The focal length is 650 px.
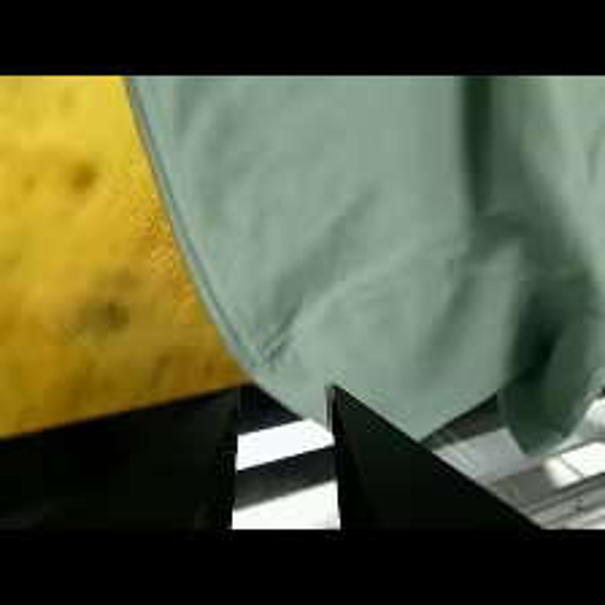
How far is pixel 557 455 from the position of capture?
47.0 cm

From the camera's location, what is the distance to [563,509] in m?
0.488

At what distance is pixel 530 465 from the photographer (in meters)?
0.460

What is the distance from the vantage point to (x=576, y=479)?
0.492 metres
